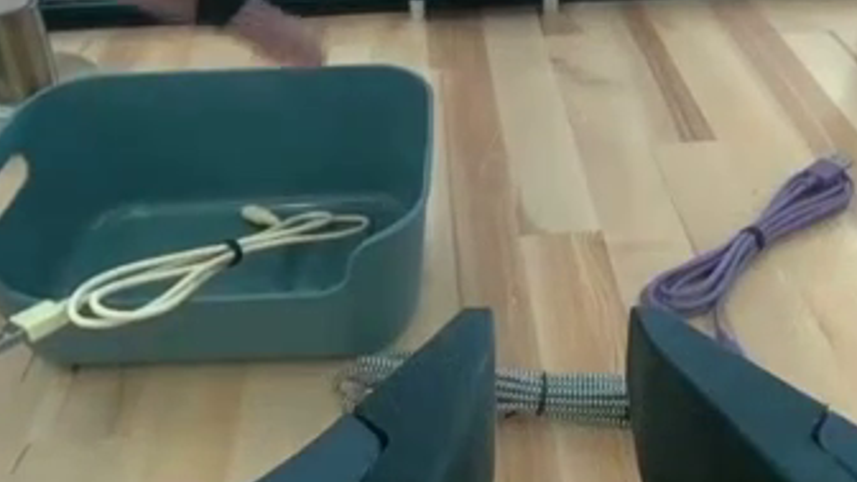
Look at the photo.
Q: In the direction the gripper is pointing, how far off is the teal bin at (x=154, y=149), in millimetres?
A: About 334 mm
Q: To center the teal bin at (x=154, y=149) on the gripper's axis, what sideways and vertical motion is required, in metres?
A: Left: 0.193 m, down: 0.068 m
